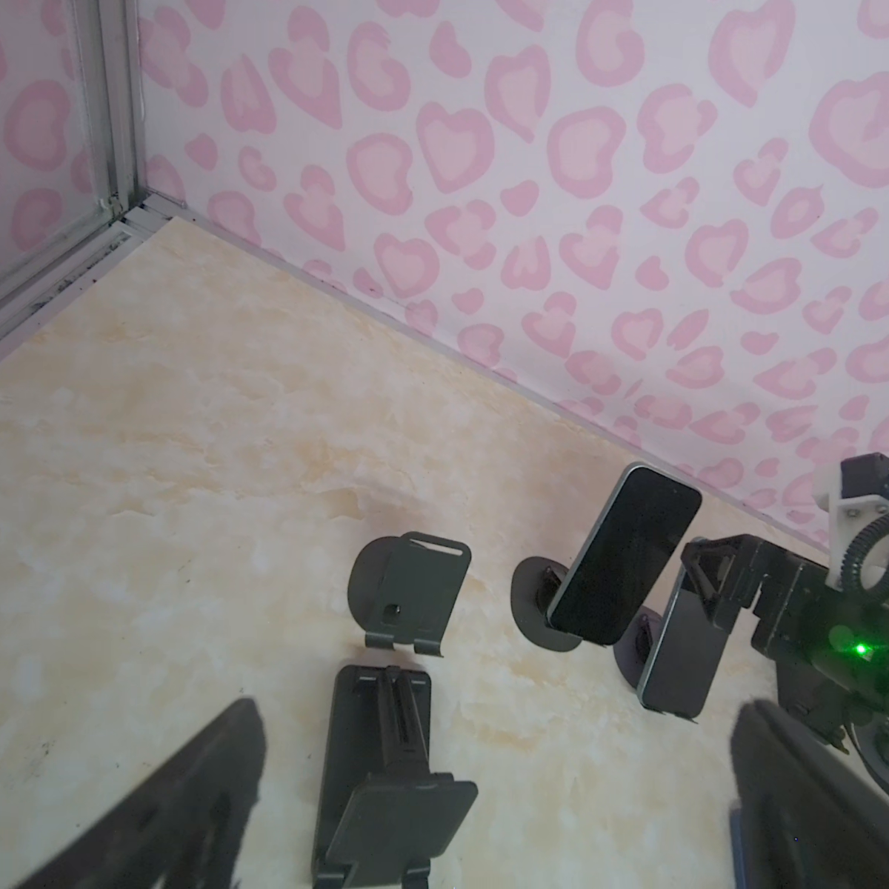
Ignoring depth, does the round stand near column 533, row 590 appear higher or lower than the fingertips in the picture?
The round stand near column 533, row 590 is higher in the picture.

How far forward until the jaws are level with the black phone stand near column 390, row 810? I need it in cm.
The axial distance from the jaws to the black phone stand near column 390, row 810 is 9.2 cm.

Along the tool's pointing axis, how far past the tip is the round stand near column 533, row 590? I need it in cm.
Looking down the gripper's axis, the fingertips are behind the round stand near column 533, row 590 by 30.0 cm.

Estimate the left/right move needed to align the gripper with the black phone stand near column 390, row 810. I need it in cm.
The side-to-side move that centers the gripper on the black phone stand near column 390, row 810 is 5.4 cm to the left.

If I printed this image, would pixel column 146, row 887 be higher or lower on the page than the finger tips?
In the image, pixel column 146, row 887 appears lower than the finger tips.

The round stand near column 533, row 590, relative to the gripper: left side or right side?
Compared with the jaws, the round stand near column 533, row 590 is off to the right.

